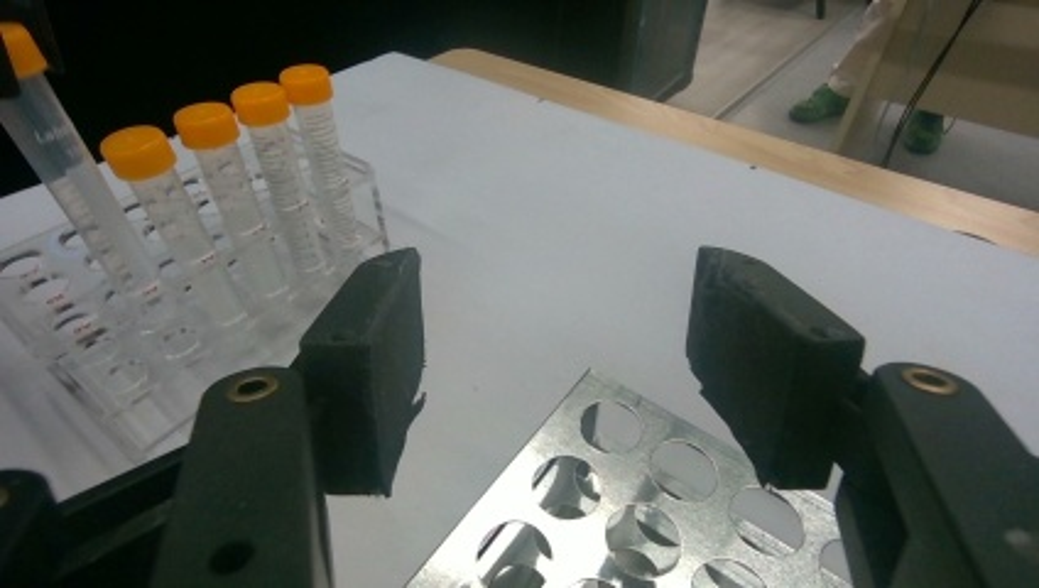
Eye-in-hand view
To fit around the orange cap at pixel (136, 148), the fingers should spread 2.0 cm.
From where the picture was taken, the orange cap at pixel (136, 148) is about 18.3 cm away.
